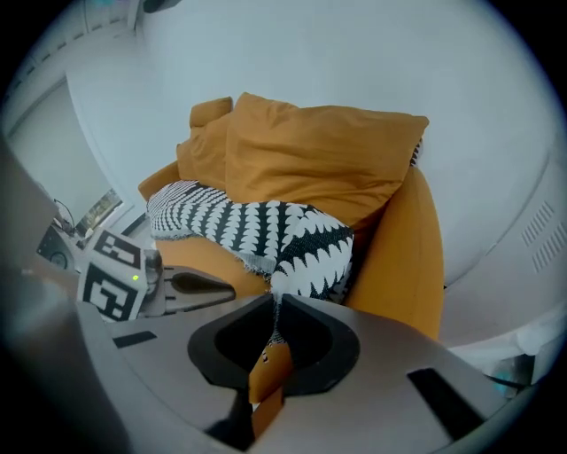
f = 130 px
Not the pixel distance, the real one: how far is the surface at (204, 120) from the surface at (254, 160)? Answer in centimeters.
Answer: Roughly 56.2 cm.
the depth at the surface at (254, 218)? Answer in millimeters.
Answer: Its depth is about 298 mm.
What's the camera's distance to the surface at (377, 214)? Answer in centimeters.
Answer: The depth is 22.1 cm.
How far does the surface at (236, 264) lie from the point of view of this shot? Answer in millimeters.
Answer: Somewhere near 321 mm.
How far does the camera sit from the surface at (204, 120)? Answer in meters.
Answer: About 0.529 m.
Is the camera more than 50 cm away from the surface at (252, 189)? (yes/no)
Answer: No.
